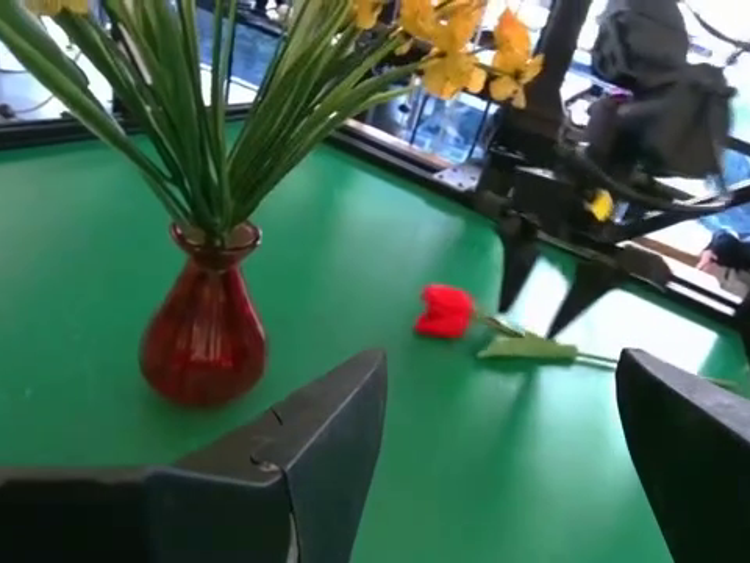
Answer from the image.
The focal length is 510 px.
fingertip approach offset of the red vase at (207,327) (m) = 0.150
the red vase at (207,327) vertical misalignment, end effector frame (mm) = down by 58
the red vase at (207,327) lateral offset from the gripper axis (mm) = left by 137
